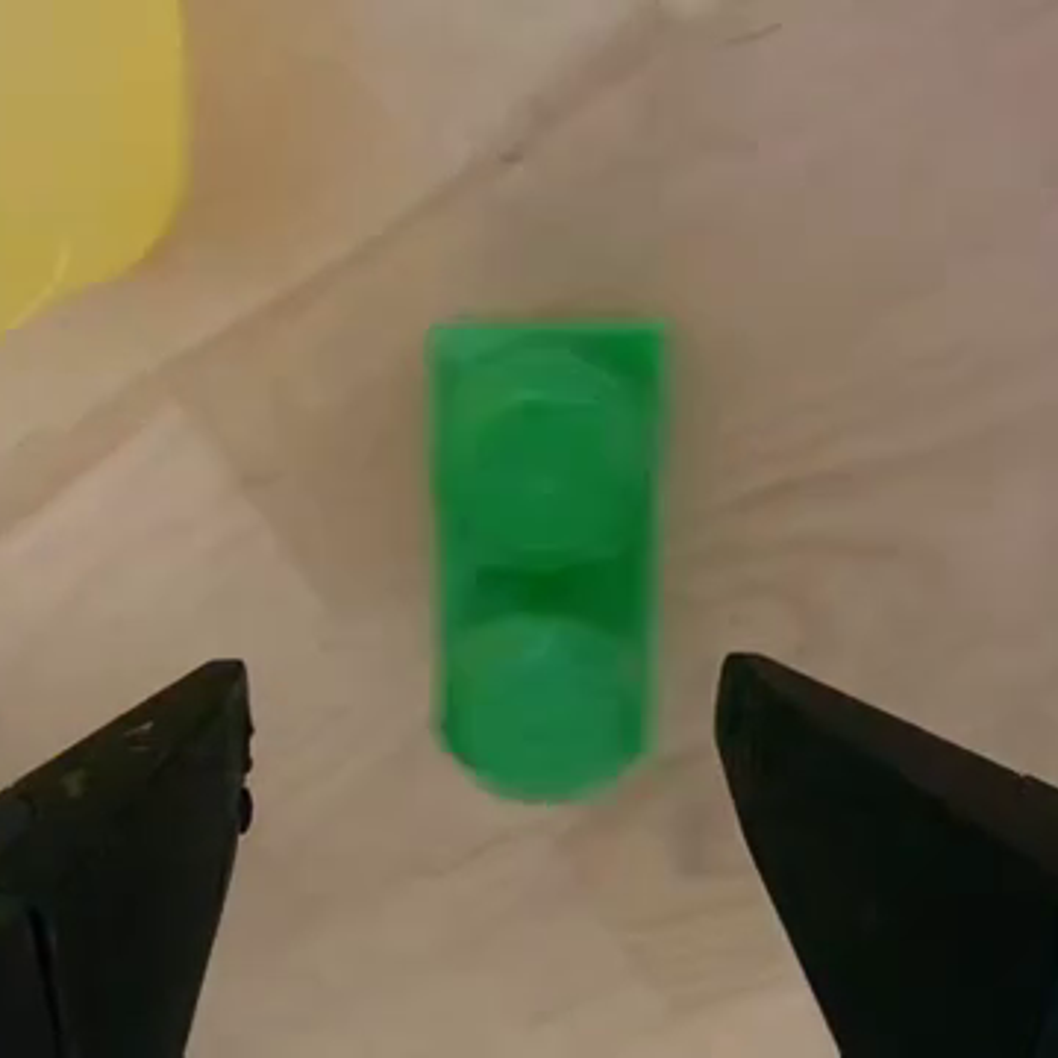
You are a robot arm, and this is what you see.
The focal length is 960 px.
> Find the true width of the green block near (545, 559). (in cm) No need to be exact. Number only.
3
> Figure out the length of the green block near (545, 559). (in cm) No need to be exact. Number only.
6
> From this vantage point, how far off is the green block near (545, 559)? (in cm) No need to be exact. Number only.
11
